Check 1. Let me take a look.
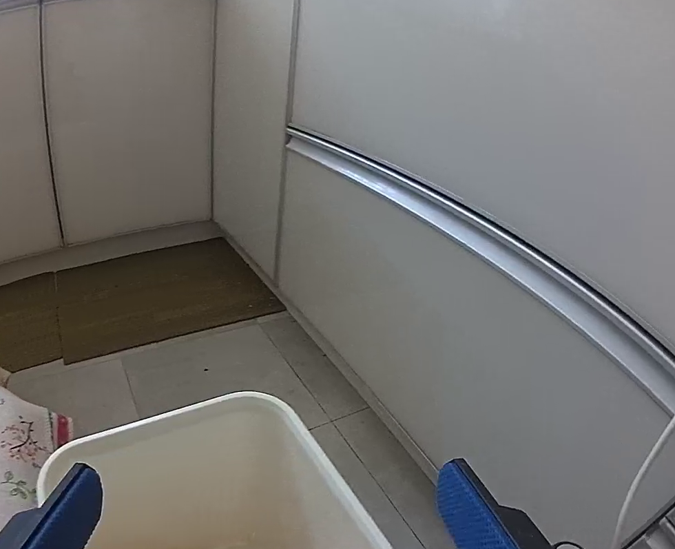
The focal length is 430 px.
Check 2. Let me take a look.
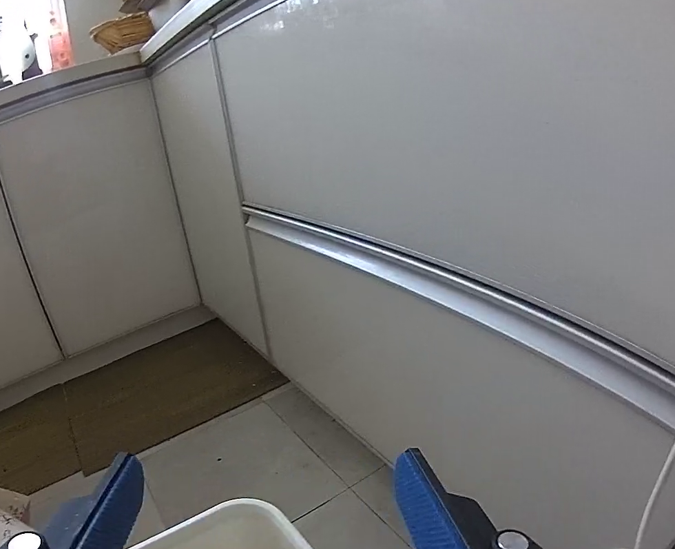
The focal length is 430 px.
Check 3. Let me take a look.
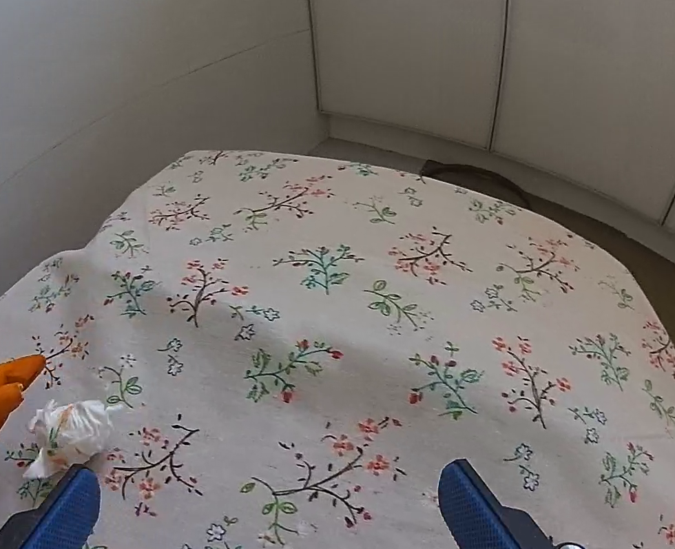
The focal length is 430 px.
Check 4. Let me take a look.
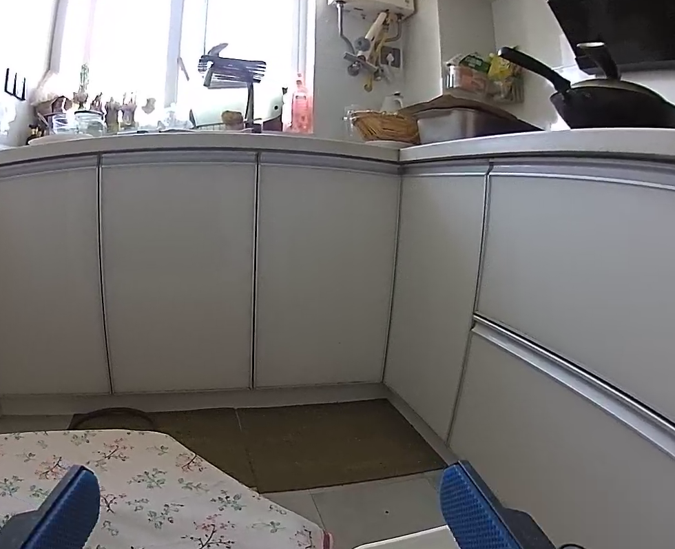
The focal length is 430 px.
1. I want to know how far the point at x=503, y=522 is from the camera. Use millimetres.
78
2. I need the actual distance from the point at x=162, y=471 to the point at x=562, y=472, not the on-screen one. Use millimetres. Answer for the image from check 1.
390
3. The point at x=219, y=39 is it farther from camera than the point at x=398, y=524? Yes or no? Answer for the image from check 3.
yes
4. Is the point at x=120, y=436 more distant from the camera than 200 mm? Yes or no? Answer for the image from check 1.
yes
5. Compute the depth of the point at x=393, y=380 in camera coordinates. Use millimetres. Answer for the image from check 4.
1237
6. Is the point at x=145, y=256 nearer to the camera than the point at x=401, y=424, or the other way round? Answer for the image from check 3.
point at x=401, y=424
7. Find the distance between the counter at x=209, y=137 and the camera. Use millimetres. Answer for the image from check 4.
997
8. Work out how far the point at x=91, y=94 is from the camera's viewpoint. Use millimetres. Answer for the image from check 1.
791
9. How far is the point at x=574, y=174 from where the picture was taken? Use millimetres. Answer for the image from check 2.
260
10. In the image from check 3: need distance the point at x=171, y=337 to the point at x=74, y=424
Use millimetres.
82
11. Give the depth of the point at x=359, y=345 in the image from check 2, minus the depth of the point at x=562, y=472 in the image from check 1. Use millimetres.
203
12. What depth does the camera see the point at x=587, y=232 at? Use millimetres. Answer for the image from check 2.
265
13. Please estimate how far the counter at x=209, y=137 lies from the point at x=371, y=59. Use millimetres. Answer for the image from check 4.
954
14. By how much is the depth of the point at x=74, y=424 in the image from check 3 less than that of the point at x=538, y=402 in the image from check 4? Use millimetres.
507
